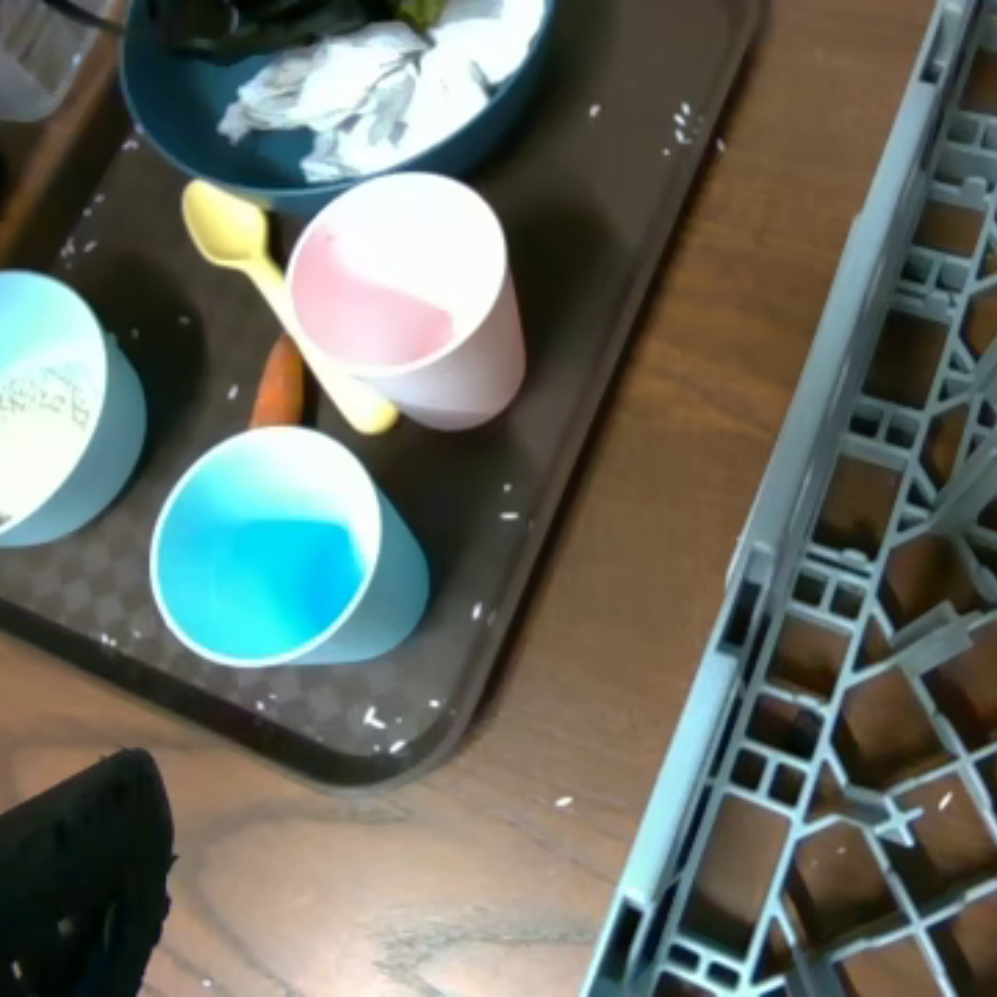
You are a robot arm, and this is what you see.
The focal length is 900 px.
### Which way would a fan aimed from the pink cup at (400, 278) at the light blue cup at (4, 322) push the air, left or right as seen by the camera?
Left.

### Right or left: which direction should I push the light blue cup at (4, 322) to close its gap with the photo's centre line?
Right.

